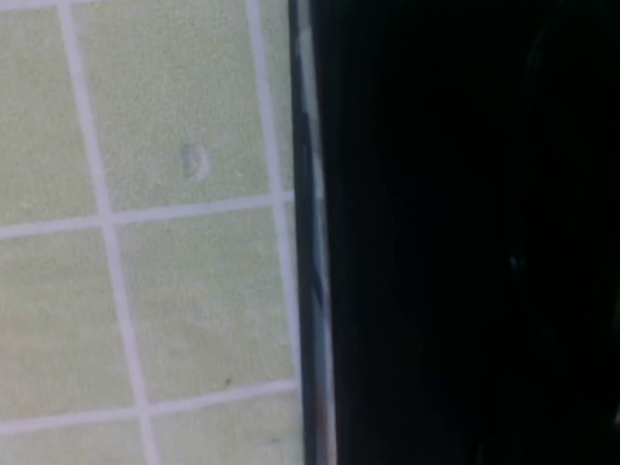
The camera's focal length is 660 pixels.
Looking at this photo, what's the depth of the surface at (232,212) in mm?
about 153 millimeters

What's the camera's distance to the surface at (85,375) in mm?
about 158 millimeters

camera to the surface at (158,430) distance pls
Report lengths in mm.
about 162 millimeters

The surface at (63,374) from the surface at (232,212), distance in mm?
about 56 millimeters

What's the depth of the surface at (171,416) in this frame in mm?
about 162 millimeters

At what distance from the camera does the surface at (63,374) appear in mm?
about 157 millimeters

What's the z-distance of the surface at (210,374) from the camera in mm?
about 160 millimeters

